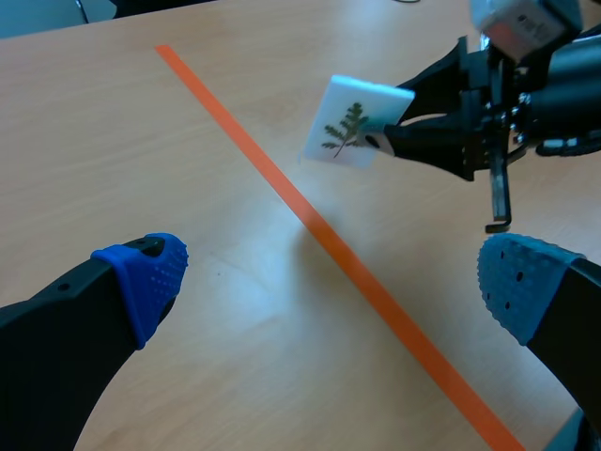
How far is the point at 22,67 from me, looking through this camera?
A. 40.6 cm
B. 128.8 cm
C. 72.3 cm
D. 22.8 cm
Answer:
A
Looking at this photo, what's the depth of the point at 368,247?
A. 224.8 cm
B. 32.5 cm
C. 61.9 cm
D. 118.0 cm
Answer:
B
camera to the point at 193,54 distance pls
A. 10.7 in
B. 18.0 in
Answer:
B
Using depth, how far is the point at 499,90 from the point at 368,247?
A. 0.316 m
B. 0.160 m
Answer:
B
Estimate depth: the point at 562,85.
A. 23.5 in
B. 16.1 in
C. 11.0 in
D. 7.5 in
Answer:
D
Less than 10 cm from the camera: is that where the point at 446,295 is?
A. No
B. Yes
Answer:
A
